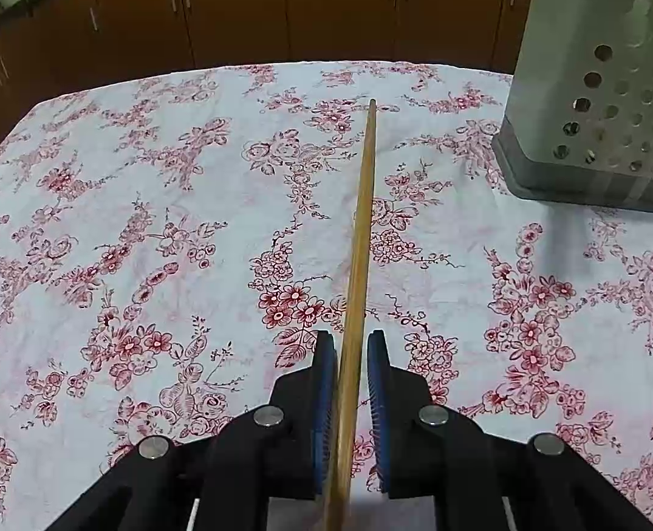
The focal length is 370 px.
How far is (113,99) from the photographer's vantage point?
0.269 metres

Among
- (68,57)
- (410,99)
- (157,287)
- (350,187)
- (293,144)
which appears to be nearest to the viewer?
(157,287)

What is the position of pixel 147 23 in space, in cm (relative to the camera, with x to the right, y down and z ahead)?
(-68.8, -88.8, 107.2)

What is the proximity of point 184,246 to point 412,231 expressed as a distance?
0.340 ft

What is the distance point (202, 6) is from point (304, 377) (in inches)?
55.04

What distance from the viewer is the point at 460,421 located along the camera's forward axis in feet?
0.246

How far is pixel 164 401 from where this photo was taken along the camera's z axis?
0.120 meters

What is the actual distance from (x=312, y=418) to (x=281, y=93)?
0.754 feet

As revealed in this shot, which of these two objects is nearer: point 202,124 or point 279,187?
point 279,187

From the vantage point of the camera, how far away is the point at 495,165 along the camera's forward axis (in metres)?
0.193

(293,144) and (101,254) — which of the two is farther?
(293,144)

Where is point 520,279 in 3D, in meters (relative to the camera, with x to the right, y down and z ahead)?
(0.083, 0.007, 0.146)

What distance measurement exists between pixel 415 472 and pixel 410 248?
0.107 m

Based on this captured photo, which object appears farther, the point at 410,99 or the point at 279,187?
the point at 410,99

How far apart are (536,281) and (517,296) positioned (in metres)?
0.014

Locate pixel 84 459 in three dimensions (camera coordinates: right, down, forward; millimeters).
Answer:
(-91, 73, 104)

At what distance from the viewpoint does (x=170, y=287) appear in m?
0.150

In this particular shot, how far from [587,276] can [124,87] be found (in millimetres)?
380

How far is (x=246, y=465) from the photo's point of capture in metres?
0.065

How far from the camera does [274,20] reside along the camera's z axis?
1.094 m

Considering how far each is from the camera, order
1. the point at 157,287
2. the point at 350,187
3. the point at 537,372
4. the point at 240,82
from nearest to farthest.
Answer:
the point at 537,372 → the point at 157,287 → the point at 350,187 → the point at 240,82

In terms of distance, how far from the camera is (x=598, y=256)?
151 millimetres

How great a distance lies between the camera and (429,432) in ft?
0.240
